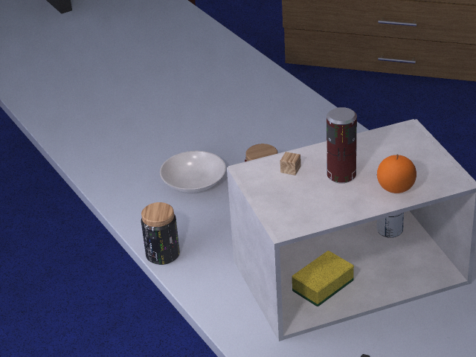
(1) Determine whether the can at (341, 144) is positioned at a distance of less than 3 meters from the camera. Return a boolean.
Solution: True
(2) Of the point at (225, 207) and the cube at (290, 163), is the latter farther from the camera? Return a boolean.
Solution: False
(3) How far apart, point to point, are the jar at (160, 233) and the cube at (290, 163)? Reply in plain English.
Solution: The direct distance between the jar at (160, 233) and the cube at (290, 163) works out to 0.31 meters.
